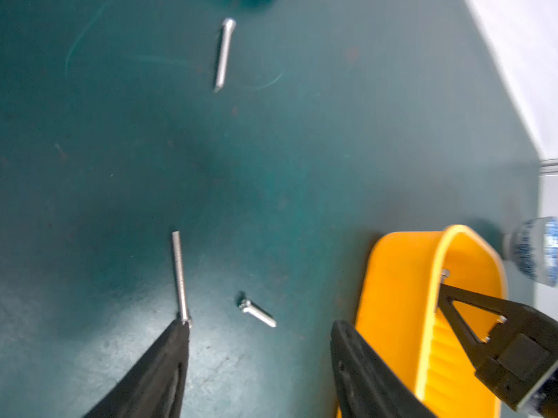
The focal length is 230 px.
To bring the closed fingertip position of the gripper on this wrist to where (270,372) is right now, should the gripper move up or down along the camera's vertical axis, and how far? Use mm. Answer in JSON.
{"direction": "down", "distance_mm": 63}

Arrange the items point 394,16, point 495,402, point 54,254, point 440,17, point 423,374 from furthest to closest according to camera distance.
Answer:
point 440,17 → point 394,16 → point 495,402 → point 423,374 → point 54,254

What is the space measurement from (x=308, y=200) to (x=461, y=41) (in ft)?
1.306

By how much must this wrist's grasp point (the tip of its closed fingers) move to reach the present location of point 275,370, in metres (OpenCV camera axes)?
(0.004, 0.063, 0.079)

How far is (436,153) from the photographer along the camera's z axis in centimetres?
31.9

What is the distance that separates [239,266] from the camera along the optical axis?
0.525ft

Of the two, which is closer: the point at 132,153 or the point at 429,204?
the point at 132,153

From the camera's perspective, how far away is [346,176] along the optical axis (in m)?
0.222

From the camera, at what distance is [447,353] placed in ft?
0.903

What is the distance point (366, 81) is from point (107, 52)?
0.733ft

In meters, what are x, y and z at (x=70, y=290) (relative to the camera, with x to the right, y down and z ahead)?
(-0.103, 0.038, 0.108)

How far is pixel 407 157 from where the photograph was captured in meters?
0.281

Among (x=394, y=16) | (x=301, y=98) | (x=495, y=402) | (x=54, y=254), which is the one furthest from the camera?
(x=394, y=16)

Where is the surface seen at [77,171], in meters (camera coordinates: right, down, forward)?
(-0.102, -0.018, 0.110)

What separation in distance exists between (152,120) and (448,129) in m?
0.378

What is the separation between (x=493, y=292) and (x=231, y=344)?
10.94 inches

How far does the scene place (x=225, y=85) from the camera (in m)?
0.156

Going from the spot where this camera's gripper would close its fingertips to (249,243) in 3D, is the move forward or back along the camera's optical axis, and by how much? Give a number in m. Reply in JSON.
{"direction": "forward", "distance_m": 0.068}

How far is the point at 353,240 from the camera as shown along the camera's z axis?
0.740ft

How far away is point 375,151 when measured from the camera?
24.8cm

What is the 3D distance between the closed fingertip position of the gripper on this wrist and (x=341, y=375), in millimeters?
32

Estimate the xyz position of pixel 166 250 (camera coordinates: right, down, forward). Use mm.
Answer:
(-67, 23, 133)

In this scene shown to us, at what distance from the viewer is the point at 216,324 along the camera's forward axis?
150mm

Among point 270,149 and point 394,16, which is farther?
point 394,16

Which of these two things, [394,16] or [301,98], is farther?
[394,16]

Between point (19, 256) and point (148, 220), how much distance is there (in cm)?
5.5

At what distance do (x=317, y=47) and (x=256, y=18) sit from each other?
6.1 cm
